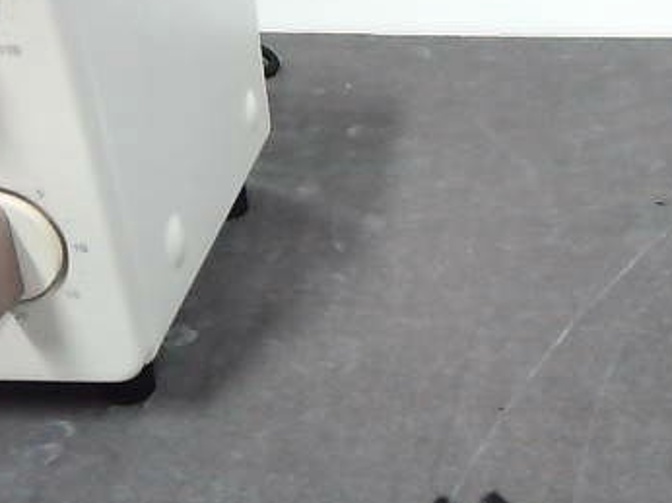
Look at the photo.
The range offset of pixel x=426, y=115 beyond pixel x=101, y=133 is 0.298 meters.
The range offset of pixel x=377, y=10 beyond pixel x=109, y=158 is 0.430 meters.
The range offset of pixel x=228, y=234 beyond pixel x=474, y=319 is 0.076 meters.
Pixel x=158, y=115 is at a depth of 0.301 meters.
